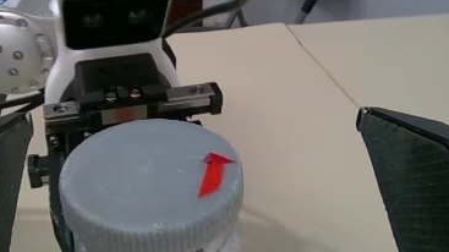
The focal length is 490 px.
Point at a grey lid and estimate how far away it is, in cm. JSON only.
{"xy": [131, 182], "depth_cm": 11.6}
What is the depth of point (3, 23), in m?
0.269
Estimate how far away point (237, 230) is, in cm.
12.3
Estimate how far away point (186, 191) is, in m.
0.113
